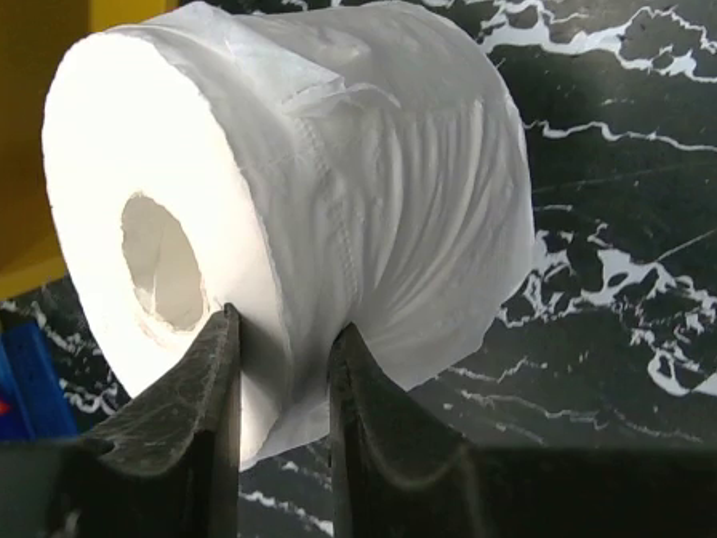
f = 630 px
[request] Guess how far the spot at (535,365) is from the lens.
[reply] The depth is 32.3 cm.
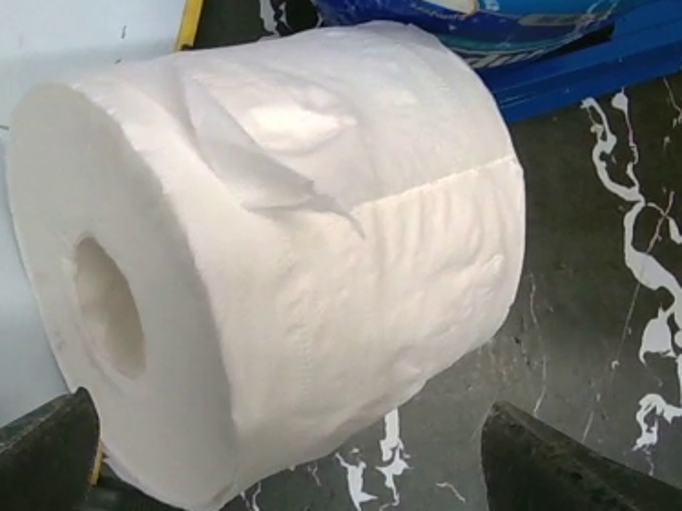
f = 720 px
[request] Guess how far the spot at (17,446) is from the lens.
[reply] The depth is 10.9 cm.
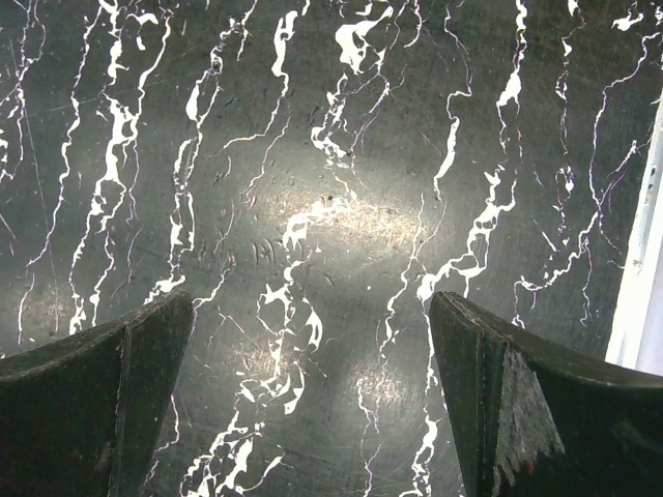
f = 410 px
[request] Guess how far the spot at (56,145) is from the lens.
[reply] The depth is 31.3 cm.
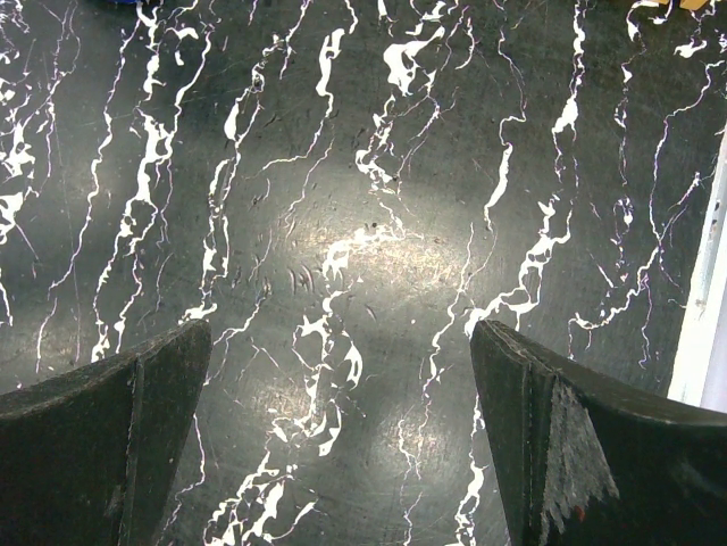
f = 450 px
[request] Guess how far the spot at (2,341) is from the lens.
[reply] The depth is 31.8 cm.
